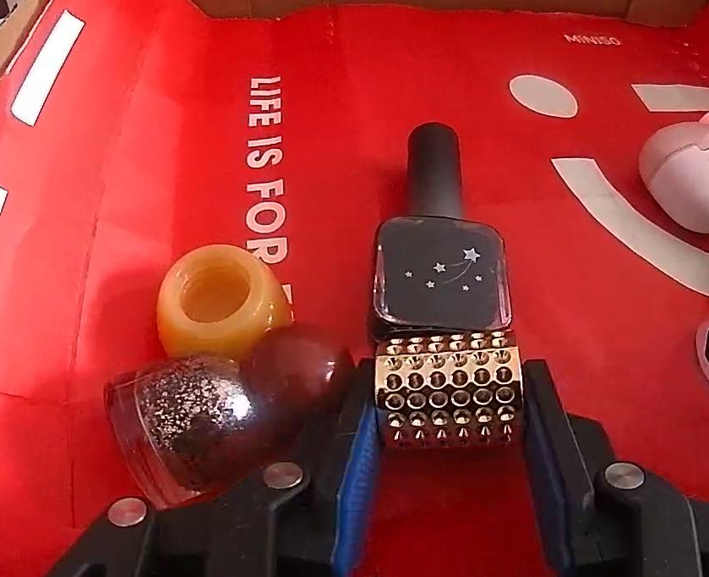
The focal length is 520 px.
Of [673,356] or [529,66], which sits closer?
[673,356]

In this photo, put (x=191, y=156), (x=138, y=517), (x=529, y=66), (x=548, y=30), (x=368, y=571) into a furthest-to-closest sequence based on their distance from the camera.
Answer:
(x=548, y=30) > (x=529, y=66) > (x=191, y=156) > (x=368, y=571) > (x=138, y=517)

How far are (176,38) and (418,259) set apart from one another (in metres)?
0.158

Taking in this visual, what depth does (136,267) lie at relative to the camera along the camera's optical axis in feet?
0.473

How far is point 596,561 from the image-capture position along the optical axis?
6.2cm

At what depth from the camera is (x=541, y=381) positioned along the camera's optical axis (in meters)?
0.102

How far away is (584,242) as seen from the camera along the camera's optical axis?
15.6 cm

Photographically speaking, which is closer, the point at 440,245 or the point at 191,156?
the point at 440,245

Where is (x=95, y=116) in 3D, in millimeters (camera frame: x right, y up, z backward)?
(-92, 56, -159)

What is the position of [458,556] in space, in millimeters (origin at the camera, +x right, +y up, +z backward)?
(19, -56, -97)

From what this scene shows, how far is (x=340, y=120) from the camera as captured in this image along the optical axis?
0.187m

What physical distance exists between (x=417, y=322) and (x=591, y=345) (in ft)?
0.182

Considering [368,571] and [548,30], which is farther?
[548,30]

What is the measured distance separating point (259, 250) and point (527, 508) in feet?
0.340

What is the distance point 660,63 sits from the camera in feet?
0.751

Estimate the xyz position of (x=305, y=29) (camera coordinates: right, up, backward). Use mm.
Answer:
(-27, 120, -224)

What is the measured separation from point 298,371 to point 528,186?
106 millimetres

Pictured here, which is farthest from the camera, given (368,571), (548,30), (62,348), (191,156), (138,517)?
(548,30)

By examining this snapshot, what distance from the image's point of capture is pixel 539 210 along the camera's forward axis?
0.163m

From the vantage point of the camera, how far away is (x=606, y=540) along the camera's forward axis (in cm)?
6.5

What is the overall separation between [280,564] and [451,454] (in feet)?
0.188

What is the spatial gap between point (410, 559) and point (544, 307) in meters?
0.081

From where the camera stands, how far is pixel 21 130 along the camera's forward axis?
13.6 centimetres
